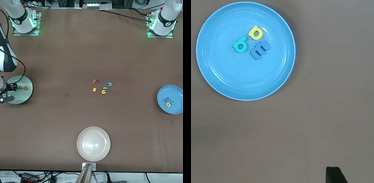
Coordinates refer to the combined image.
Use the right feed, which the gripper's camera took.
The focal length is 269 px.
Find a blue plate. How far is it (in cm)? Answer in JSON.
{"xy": [221, 77], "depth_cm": 55.6}
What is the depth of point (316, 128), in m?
0.58
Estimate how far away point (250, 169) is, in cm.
59.8
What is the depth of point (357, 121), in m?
0.58
